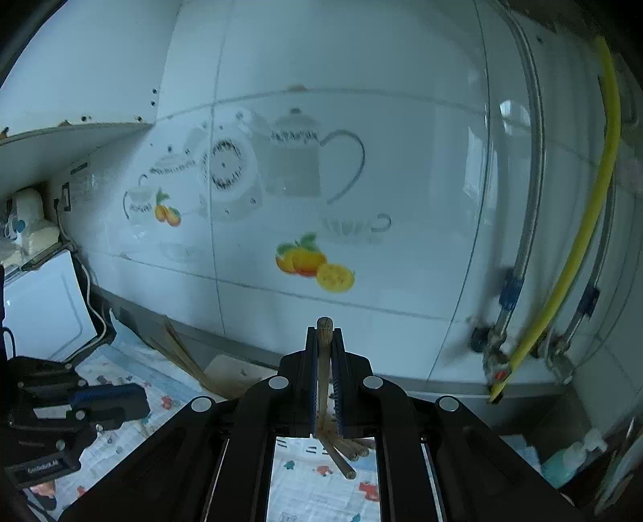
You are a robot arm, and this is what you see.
the depth at the point at [519, 252]? Give it in millimeters. I'd say 195 millimeters.
between the point at [347, 84] and the point at [150, 150] which is further from camera The point at [150, 150].
How far does the camera sit from the point at [424, 393]? Give it in millimeters. The camera is 301 millimeters from the point at [424, 393].
Depth to the point at [494, 419], please. Give it in millimeters. The point at [494, 419] sits about 291 millimeters away.
What distance separates the point at [203, 347] from the camera? Give it in millimeters. That's 377 millimeters.
Please give distance of the point at [328, 255] from the point at [494, 419]. Give it in millimeters. Looks like 397 millimeters.
